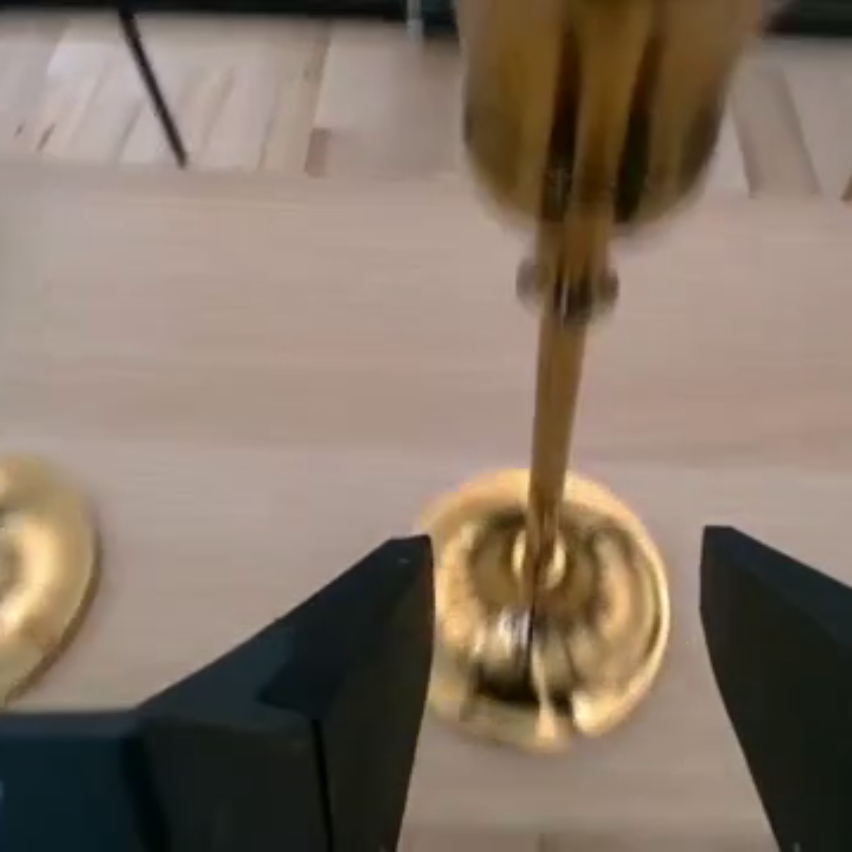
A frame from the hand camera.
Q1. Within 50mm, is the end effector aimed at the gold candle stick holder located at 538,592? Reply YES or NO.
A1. YES

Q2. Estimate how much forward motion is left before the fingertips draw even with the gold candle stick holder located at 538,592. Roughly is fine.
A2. About 5cm

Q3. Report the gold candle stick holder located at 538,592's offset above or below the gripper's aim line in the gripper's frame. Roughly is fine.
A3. Down by 3cm

